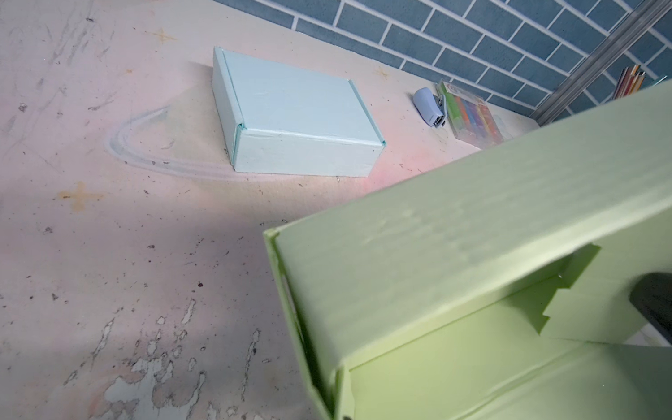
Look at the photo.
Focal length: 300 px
Checking the point at (528, 400) against the point at (0, 222), the farther from the camera turns out to be the point at (0, 222).
Checking the point at (54, 332) against the point at (254, 119), the farther from the camera turns out to be the point at (254, 119).
Checking the point at (496, 283) against the point at (178, 410), the farther from the camera turns out to be the point at (178, 410).
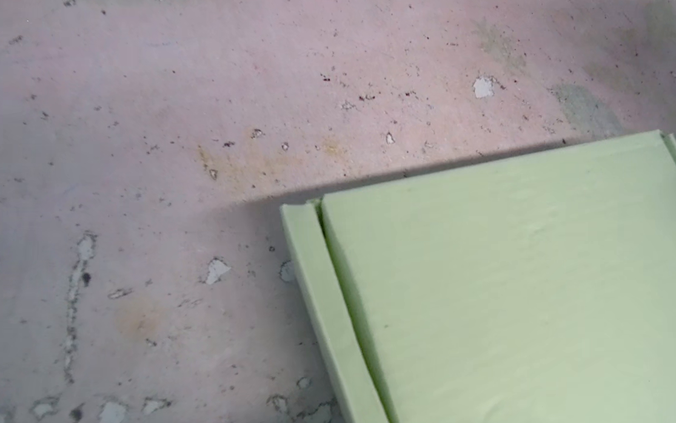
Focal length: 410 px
Checking the point at (120, 399) against the point at (471, 409), the farther from the camera turns out to be the point at (120, 399).
Checking the point at (450, 326) against the point at (19, 144), the farther from the camera turns out to be the point at (19, 144).
Checking the point at (495, 66) against the point at (33, 152), the farther from the camera turns out to be the point at (495, 66).
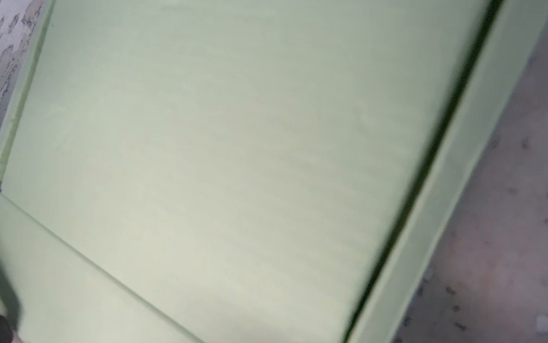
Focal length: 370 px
Checking the point at (280, 267) against the point at (448, 274), the farther from the camera turns out to be the point at (448, 274).
Checking the point at (398, 310) against the point at (126, 282), the farther from the camera turns out to be the point at (126, 282).
